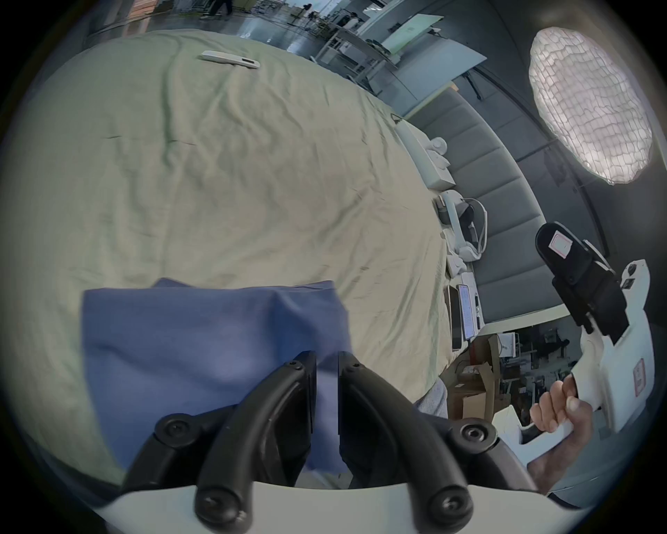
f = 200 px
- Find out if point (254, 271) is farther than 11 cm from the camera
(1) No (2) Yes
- 2
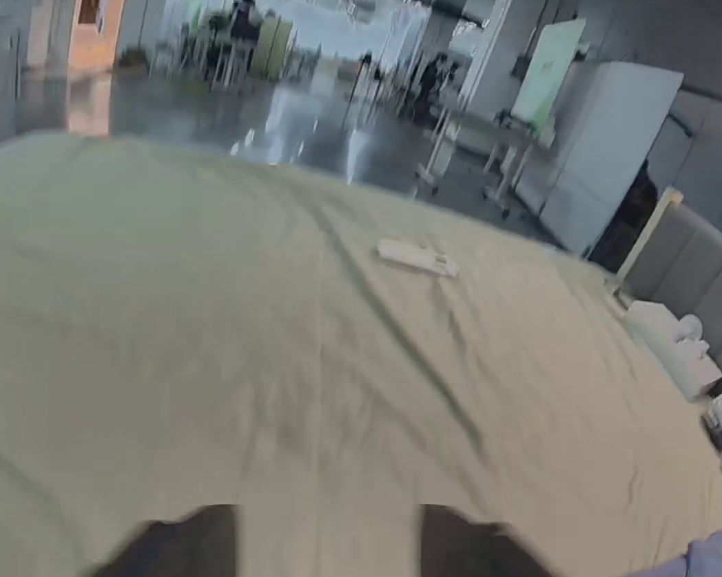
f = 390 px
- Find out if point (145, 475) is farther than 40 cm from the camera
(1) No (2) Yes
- 1
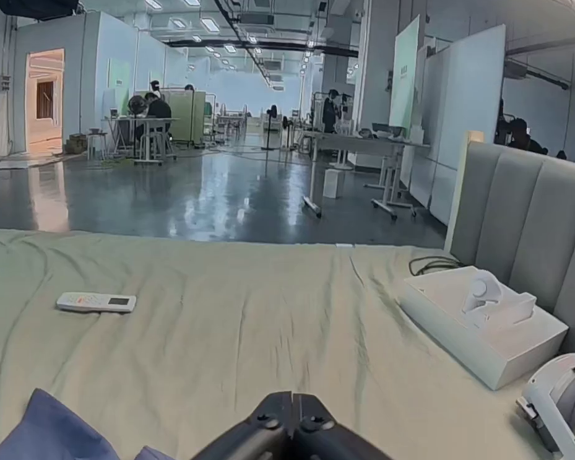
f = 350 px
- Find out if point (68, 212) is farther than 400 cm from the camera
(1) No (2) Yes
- 1
